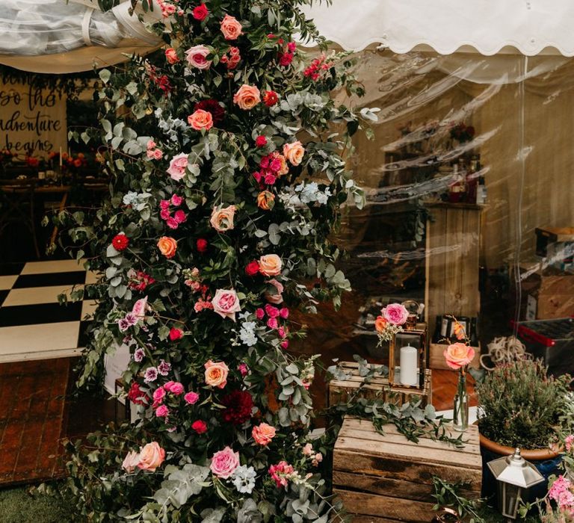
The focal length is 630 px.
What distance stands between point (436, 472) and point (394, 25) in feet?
6.28

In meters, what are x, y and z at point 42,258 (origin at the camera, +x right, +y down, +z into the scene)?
(-2.79, -0.04, 7.14)

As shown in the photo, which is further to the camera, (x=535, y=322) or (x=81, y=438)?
(x=535, y=322)

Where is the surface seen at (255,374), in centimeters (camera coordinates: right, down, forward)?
(-10, 37, 204)

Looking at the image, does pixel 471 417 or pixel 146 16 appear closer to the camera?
pixel 146 16

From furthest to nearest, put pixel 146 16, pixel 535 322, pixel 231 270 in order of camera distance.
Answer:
pixel 535 322, pixel 146 16, pixel 231 270

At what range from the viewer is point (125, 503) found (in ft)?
7.10

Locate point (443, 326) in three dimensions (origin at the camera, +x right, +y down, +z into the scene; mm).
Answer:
(943, 389, 3768)

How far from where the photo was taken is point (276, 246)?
219 centimetres

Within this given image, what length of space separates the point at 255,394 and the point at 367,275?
1627 mm

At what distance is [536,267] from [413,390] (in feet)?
4.84

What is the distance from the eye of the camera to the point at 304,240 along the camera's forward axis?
7.19 ft

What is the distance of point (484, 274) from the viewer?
3660 millimetres

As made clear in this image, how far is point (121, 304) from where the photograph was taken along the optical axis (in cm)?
211

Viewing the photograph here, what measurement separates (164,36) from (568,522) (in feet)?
6.63

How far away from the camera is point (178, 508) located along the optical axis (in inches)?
76.9

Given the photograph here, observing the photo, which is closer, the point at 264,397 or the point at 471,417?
the point at 264,397

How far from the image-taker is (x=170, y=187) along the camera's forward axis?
207 centimetres

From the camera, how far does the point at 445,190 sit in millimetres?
3547

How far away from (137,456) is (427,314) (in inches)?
86.8

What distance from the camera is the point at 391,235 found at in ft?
11.7

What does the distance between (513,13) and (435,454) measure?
2042mm

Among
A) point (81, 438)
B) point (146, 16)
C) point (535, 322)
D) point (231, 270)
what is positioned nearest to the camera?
point (231, 270)
